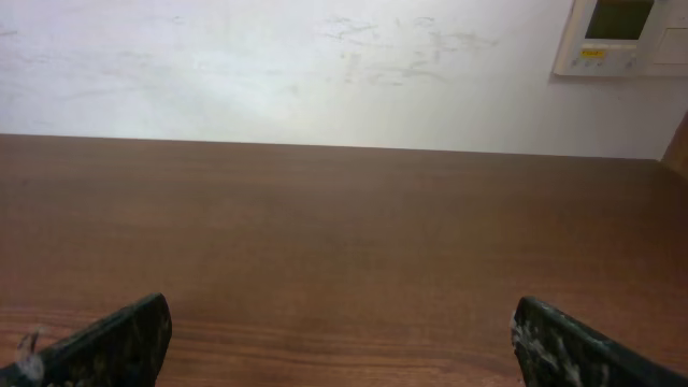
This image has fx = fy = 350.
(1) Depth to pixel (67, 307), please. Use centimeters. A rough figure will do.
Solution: Approximately 30 centimeters.
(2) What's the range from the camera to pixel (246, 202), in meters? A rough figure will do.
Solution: 0.46 meters or so.
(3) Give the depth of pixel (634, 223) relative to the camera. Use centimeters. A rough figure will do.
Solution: Estimated at 44 centimeters.
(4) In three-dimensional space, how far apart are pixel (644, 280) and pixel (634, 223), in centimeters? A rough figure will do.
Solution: Roughly 12 centimeters in a straight line.
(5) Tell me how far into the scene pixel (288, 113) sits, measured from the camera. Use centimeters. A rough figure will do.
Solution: The camera is 60 centimeters from pixel (288, 113).
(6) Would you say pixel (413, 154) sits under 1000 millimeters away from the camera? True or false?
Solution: true
